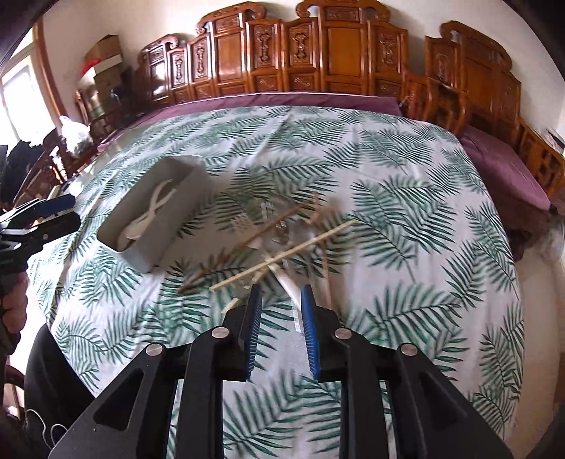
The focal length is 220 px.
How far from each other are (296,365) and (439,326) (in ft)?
0.530

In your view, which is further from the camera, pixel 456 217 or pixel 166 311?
pixel 456 217

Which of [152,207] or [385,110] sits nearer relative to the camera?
[152,207]

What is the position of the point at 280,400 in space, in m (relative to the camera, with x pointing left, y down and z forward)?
(0.001, 0.151, 0.162)

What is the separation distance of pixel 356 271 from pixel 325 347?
0.176 meters

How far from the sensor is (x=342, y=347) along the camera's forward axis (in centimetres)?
7.2

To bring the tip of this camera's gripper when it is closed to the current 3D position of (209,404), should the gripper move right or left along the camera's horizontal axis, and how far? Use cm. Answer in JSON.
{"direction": "left", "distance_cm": 2.1}

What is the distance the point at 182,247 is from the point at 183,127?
521 millimetres

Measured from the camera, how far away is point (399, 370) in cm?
5.8

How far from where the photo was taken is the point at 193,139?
509mm

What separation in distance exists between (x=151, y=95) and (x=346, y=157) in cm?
187.7

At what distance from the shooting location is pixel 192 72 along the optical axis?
1.114m

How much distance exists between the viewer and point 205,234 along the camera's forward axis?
0.966 feet

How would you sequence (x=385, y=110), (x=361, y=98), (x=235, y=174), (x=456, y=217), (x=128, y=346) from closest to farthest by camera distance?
(x=128, y=346), (x=456, y=217), (x=235, y=174), (x=385, y=110), (x=361, y=98)

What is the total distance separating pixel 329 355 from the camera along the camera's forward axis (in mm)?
71

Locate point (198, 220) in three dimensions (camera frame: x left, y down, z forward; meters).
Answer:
(0.126, -0.027, 0.313)

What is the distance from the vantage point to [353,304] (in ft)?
0.698

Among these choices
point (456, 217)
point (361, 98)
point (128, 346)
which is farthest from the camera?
point (361, 98)

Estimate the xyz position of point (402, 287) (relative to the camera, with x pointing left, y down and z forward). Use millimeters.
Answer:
(-137, 56, 215)

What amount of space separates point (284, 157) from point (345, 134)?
16.3cm

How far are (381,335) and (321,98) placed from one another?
1.075m

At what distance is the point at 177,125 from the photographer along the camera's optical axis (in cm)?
62.2

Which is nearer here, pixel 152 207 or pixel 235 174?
pixel 152 207

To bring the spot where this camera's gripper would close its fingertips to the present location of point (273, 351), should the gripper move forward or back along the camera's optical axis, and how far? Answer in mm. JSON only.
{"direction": "forward", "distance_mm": 64}

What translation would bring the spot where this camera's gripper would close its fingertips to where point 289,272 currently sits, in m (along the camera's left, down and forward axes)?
(-0.008, 0.001, 0.113)

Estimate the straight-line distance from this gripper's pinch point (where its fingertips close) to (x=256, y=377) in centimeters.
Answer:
11.2

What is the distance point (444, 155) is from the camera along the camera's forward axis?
1.208 ft
